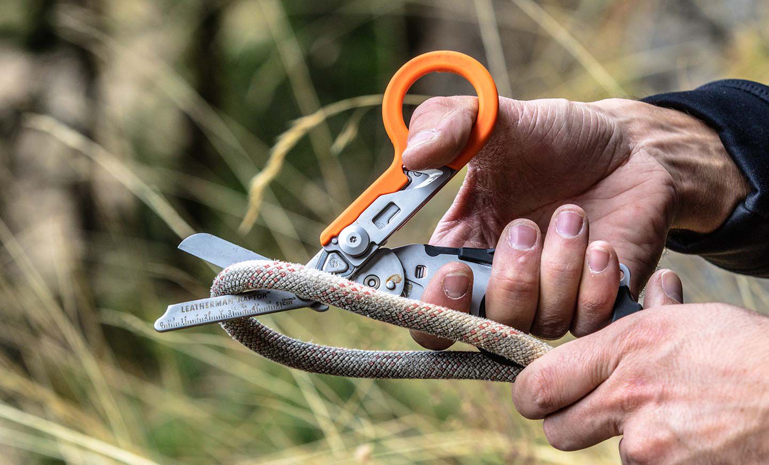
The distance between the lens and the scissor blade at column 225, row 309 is 14 inches.
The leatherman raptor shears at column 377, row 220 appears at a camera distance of 15 inches.
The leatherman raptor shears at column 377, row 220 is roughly 3 inches across.
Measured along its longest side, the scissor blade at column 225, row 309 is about 2 inches.
